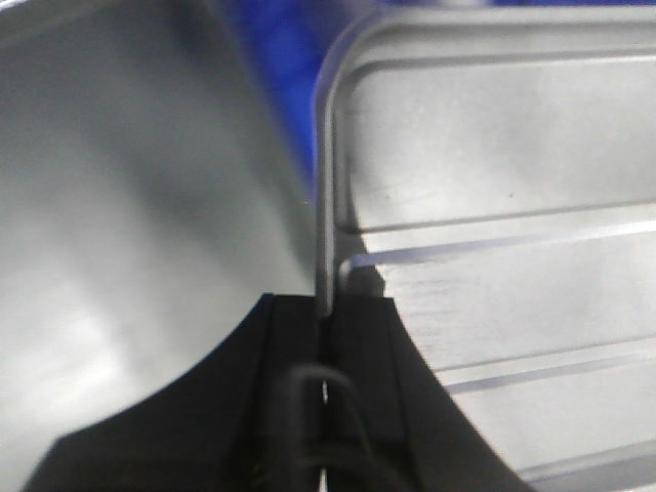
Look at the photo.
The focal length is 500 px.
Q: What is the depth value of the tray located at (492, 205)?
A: 14 cm
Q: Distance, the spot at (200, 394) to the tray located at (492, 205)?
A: 10 cm
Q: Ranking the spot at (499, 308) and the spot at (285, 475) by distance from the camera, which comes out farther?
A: the spot at (499, 308)
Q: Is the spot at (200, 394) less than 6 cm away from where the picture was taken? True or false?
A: false
